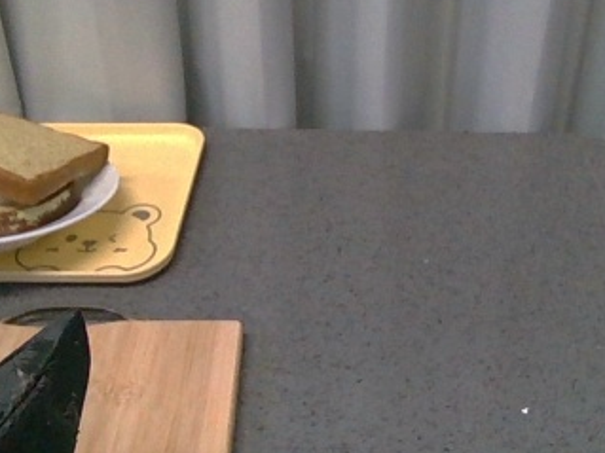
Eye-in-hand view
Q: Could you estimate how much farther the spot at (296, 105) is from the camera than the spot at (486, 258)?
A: 19.5 cm.
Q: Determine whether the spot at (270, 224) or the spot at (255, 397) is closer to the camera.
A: The spot at (255, 397).
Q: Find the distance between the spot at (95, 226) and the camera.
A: 61.4 cm.
